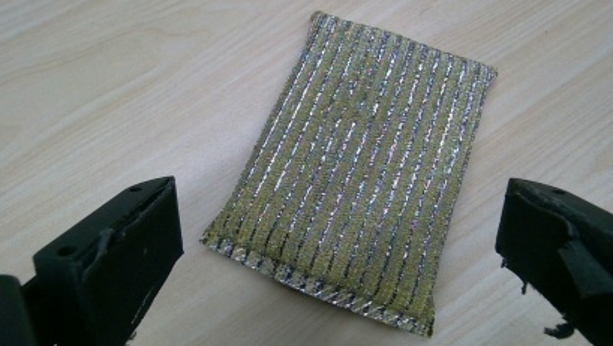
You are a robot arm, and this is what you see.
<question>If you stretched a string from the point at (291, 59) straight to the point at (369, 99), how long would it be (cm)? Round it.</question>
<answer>It comes to 5 centimetres.</answer>
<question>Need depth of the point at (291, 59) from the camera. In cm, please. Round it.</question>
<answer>Somewhere near 17 centimetres.</answer>
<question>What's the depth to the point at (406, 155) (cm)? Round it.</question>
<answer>About 15 centimetres from the camera.</answer>
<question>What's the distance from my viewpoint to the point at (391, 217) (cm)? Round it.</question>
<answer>14 centimetres or so.</answer>
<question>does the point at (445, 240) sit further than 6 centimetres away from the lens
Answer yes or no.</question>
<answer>yes</answer>
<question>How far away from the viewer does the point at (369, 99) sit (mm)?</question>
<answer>Maybe 159 millimetres.</answer>
